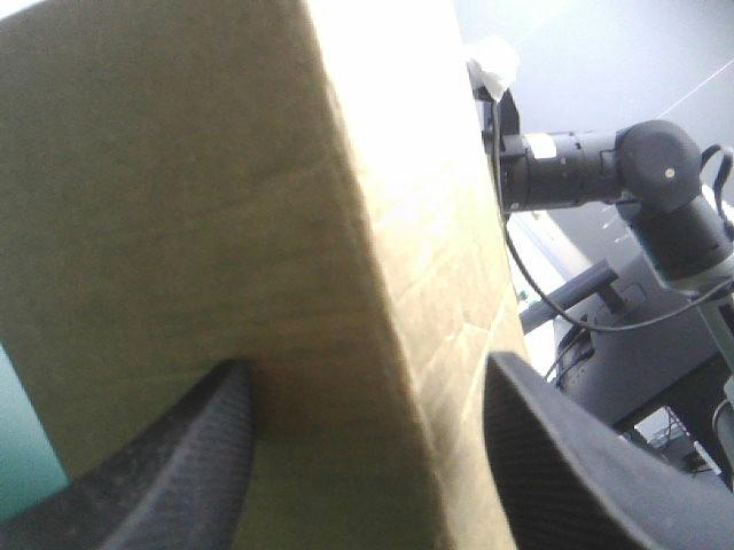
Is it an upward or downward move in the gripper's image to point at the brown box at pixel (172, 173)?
up

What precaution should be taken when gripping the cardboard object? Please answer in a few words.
Grip gently to avoid crushing it.

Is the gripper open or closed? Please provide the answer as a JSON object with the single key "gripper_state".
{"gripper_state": "open"}

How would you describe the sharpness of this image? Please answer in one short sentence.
The image is rather soft, with the nearest surfaces noticeably blurred.

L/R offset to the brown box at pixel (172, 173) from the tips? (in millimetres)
left 37

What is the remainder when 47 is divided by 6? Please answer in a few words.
The remainder is 5.

